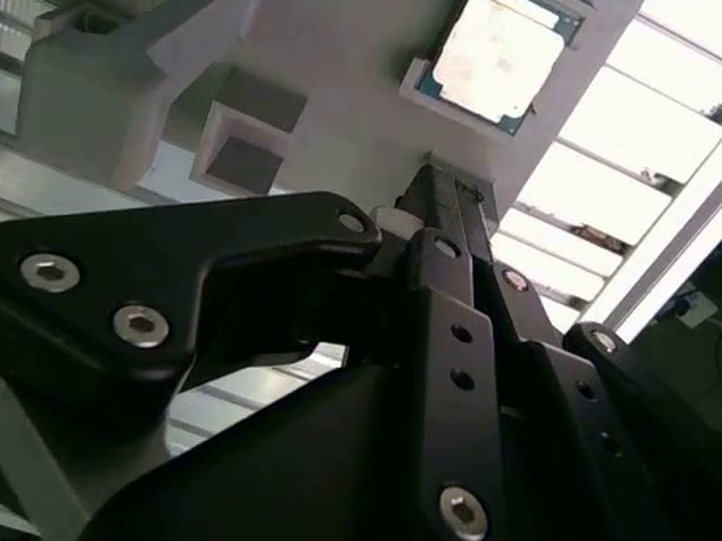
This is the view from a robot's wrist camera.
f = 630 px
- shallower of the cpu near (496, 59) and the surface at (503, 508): surface at (503, 508)
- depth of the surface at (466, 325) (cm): 10
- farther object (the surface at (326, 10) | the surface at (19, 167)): surface at (19, 167)
